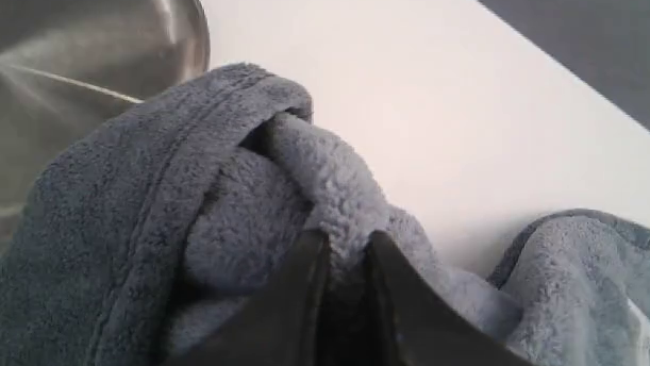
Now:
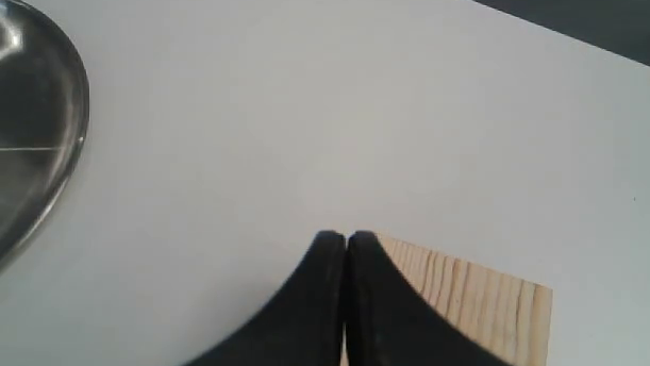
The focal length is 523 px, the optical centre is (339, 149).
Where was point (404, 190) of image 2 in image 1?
[476, 252]
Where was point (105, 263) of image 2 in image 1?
hidden
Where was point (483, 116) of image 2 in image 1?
[565, 202]
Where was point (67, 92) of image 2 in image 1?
[190, 64]
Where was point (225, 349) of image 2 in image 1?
on the gripper
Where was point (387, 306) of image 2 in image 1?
on the gripper
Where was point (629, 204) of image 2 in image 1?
out of view
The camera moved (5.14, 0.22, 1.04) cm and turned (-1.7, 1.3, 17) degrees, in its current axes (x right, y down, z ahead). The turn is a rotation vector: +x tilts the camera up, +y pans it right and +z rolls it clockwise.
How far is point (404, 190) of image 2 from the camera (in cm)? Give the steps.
Same point in image 1: (476, 252)
Lens distortion: small
Without the rotation = (476, 252) rotated by (1.7, -1.3, -17) degrees = (485, 193)
Disparity in x = 485 - 404 = 81 px
Pixels from centre = 485 - 339 = 146 px
Depth = (focal length · move right - pixels from centre · move ahead) / disparity = (523 · 5.14 - 146 · 1.04) / 81 = (2688.22 - 151.84) / 81 = 2536.38 / 81 = 31.3 cm
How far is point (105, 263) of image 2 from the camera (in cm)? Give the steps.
Same point in image 1: hidden, so can't triangulate
Depth by eye ≈ 28.6 cm
